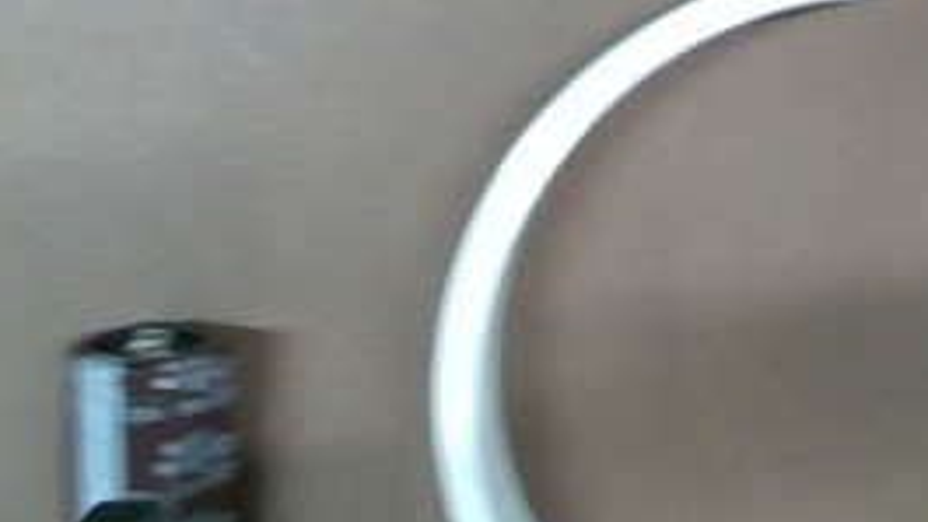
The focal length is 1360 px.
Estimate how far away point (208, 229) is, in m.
0.277
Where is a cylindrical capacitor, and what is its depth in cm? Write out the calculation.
Position in the image: (155, 387)
Endpoints: (74, 497), (242, 490)
Span in the image = sqrt((242 - 74)^2 + (497 - 490)^2) = 168 px
True span ≈ 3.1 cm
Distance from the camera = focal length * true span / span in the image = 1360 * 3.1 / 168 = 25.1 cm
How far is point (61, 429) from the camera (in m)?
0.282
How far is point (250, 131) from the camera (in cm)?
27.5
